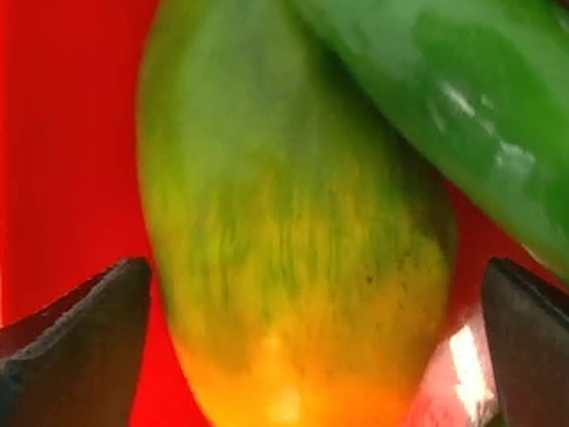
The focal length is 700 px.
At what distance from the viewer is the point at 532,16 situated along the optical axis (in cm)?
9.6

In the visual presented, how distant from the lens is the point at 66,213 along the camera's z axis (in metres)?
0.146

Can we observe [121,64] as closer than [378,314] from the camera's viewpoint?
No

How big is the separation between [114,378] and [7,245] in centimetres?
3.4

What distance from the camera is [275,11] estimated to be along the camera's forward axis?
4.87 inches

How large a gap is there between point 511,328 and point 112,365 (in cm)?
7.2

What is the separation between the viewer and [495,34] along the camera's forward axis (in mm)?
96

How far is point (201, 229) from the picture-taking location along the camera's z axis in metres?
0.128

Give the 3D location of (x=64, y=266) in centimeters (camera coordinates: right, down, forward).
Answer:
(-4.6, 1.1, 14.8)

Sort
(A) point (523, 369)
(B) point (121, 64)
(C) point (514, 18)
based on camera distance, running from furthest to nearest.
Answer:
(B) point (121, 64) → (A) point (523, 369) → (C) point (514, 18)

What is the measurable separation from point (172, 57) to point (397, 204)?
5.1 cm

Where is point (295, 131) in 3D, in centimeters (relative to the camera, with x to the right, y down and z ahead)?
(0.2, -1.4, 12.2)

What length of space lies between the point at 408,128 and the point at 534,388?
0.048m

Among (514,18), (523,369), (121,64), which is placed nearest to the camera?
(514,18)

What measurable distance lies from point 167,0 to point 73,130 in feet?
0.106

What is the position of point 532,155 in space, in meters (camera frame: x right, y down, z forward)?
(0.035, -0.008, 0.096)

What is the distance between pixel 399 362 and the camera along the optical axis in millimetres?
132

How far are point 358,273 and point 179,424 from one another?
0.293ft

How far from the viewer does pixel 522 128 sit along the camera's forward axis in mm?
96

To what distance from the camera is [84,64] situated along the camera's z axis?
0.141m

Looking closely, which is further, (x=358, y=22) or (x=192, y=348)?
(x=192, y=348)

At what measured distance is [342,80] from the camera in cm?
12.2
